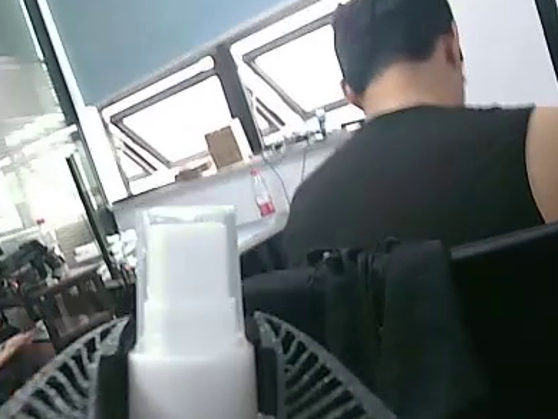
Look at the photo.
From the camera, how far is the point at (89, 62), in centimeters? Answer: Along the camera's viewing axis, the point at (89, 62) is 317.4 centimeters out.
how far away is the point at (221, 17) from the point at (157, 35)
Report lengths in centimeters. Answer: The direct distance between the point at (157, 35) and the point at (221, 17) works out to 36.3 centimeters.
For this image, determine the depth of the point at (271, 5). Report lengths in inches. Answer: From where the picture was taken, the point at (271, 5) is about 102.6 inches away.
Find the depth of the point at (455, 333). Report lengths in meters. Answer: From where the picture was taken, the point at (455, 333) is about 0.590 meters away.
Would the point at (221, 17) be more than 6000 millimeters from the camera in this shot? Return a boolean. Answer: False
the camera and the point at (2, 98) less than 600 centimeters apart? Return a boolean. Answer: True
